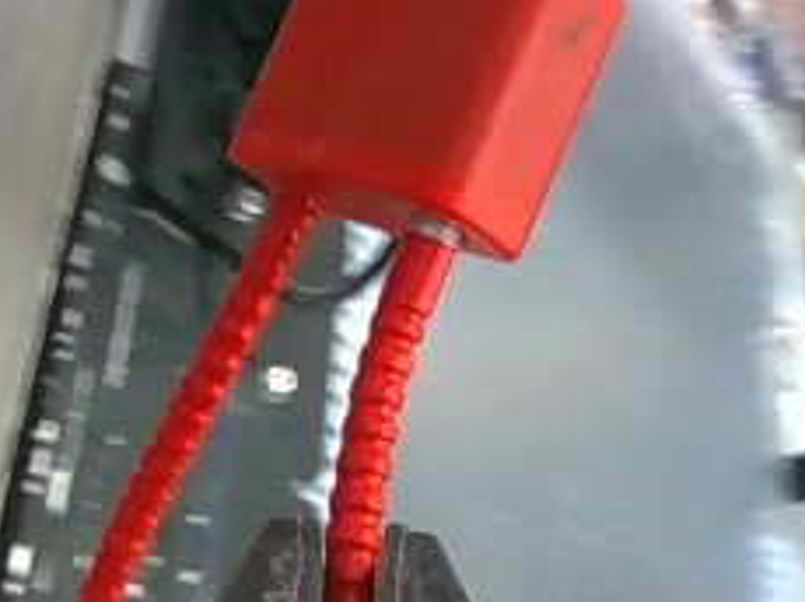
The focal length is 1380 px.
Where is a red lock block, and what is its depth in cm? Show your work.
Position in the image: (428, 82)
Endpoints: (292, 7), (576, 126)
Apparent size = √((576 − 292)² + (126 − 7)²) = 308 px
Physical size ≈ 3.1 cm
Depth = focal length × physical size ÷ apparent size = 1380 × 3.1 ÷ 308 = 13.9 cm
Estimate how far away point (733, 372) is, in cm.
75.5
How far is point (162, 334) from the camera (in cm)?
38.5
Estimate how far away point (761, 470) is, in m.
0.755
